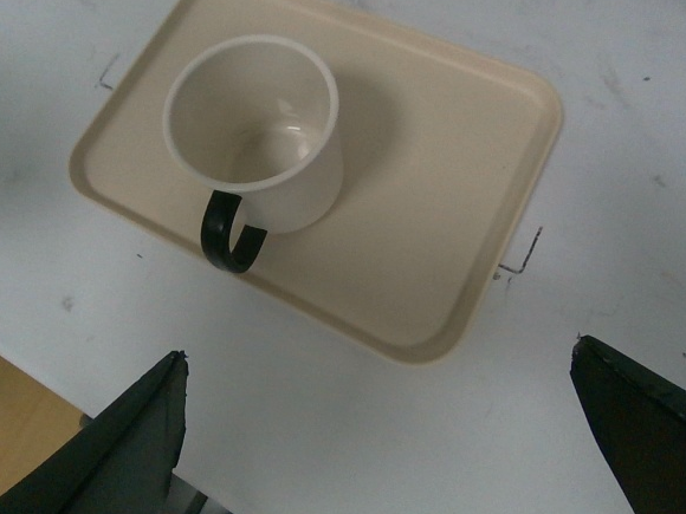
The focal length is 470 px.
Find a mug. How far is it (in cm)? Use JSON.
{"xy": [251, 112], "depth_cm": 32.0}
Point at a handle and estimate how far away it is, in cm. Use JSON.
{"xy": [234, 260], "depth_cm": 27.6}
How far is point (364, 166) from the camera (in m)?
0.332
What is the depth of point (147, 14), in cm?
39.5
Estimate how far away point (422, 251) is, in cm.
30.9
